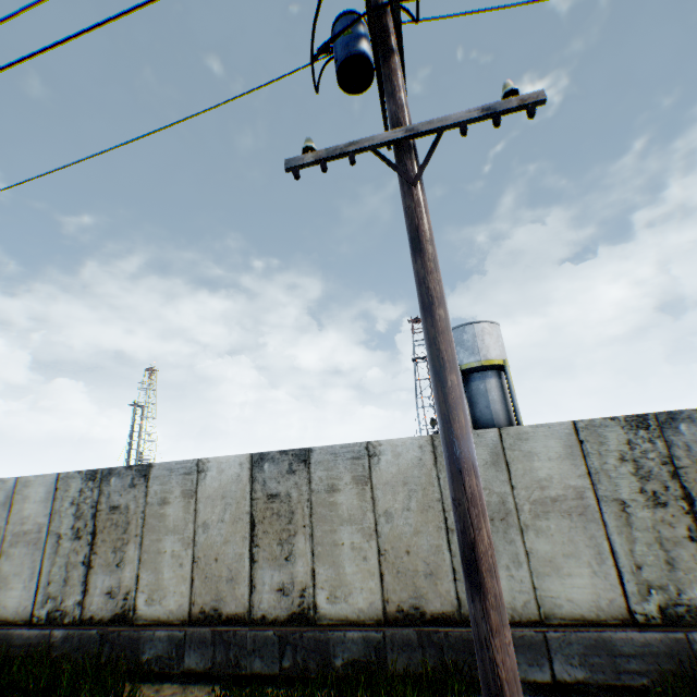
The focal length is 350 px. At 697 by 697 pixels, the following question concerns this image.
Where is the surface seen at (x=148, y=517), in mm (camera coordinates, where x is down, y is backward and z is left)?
(3553, -7312, 4193)

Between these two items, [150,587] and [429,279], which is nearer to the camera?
[429,279]

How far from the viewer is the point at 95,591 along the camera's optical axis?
7.08 m

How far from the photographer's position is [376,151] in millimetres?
3244

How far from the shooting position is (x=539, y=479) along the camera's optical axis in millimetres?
5906

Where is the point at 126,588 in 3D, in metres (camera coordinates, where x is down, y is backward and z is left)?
(4.79, -6.95, 4.42)

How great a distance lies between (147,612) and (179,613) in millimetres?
696

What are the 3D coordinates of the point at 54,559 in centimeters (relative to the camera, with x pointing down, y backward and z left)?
(454, -751, 632)

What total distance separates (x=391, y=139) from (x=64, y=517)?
992cm

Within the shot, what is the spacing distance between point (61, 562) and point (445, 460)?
30.6ft

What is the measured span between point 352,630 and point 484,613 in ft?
16.5

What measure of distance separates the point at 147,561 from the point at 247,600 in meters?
2.33

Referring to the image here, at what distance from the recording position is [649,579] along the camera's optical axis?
518 centimetres

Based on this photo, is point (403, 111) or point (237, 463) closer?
point (403, 111)

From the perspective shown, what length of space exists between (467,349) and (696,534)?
64.2ft

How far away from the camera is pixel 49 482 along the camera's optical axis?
815 cm

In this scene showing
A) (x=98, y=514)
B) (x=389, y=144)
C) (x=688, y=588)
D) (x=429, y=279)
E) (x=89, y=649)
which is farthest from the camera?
(x=98, y=514)

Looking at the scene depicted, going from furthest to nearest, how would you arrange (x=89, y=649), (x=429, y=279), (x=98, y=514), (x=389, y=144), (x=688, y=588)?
(x=98, y=514), (x=89, y=649), (x=688, y=588), (x=389, y=144), (x=429, y=279)

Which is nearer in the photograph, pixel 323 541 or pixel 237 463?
pixel 323 541

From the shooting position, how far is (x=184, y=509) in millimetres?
7191

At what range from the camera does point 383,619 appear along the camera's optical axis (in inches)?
228

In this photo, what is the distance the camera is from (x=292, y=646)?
5.95m

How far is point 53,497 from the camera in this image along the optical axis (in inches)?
315
